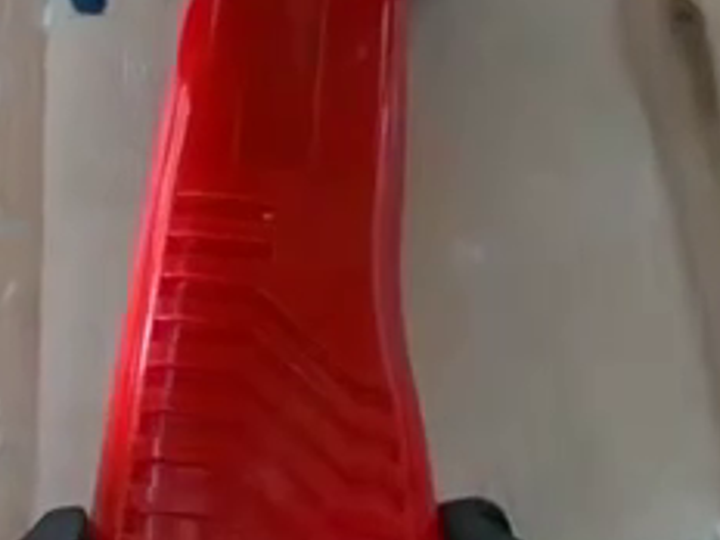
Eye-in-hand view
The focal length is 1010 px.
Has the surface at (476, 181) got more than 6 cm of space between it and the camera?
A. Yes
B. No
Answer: A
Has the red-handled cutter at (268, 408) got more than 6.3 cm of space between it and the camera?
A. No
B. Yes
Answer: B
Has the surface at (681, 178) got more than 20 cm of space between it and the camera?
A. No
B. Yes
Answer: A
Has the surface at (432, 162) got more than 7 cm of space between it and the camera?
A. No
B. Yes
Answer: B
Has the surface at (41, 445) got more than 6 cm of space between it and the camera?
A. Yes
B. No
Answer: A
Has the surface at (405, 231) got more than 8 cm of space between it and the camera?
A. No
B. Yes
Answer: B
